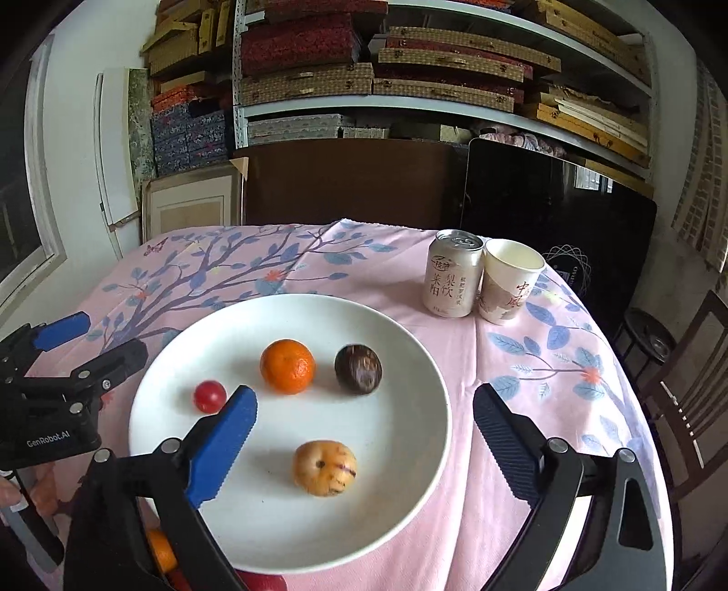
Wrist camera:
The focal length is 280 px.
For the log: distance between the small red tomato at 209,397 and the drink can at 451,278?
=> around 25.2 centimeters
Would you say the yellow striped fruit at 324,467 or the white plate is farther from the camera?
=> the white plate
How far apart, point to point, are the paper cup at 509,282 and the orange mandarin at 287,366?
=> around 22.7 centimeters
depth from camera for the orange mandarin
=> around 20.4 centimeters
